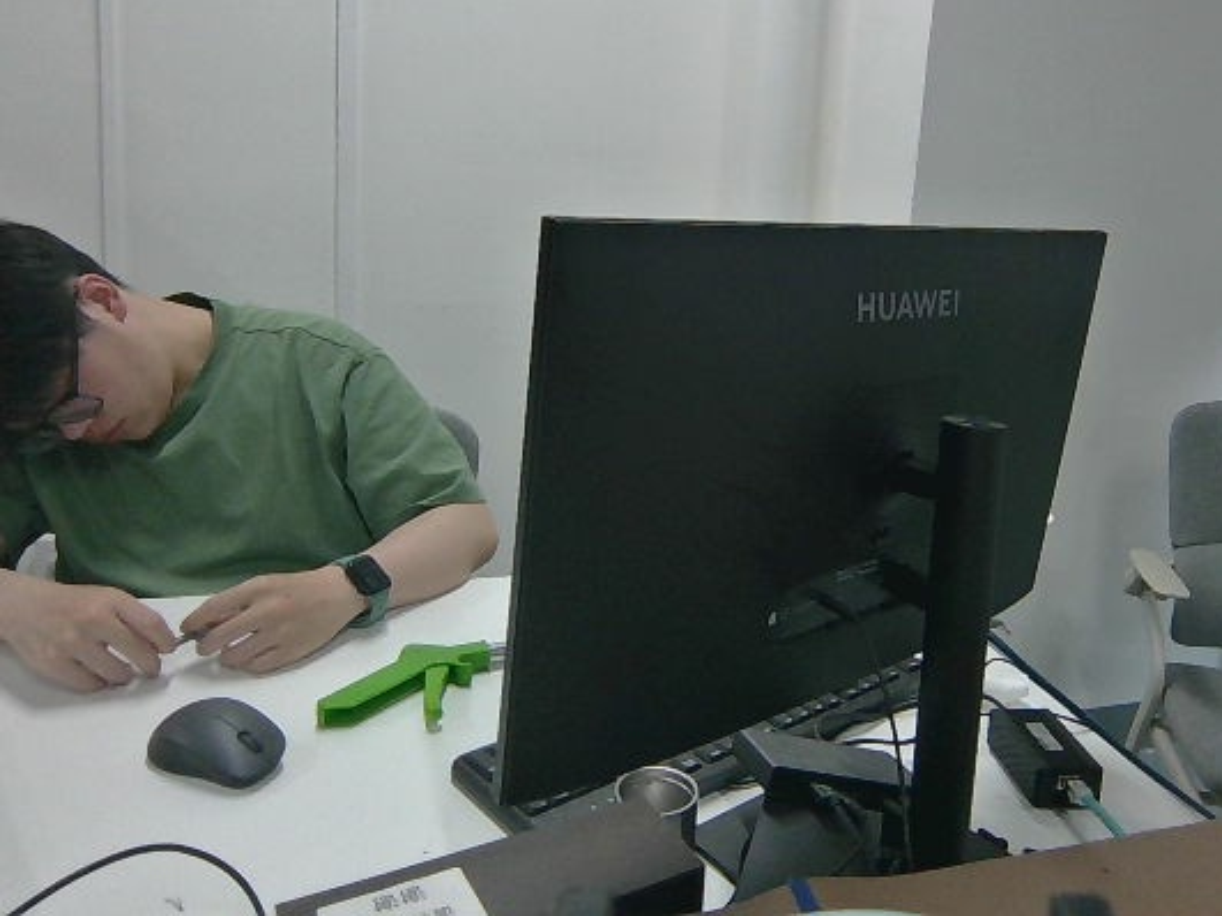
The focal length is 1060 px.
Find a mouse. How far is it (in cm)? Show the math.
Position in the image: (222, 742)
Opposite edges: (160, 724), (282, 756)
Apparent size = √((282 − 160)² + (756 − 724)²) = 126 px
Real size ≈ 9.7 cm
Depth = focal length × real size ÷ apparent size = 1060 × 9.7 ÷ 126 = 81.6 cm
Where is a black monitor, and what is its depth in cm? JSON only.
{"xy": [744, 385], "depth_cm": 59.2}
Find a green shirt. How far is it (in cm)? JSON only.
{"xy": [300, 449], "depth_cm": 120.2}
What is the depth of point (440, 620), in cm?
107.1
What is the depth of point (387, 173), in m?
2.216
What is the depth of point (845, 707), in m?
0.924
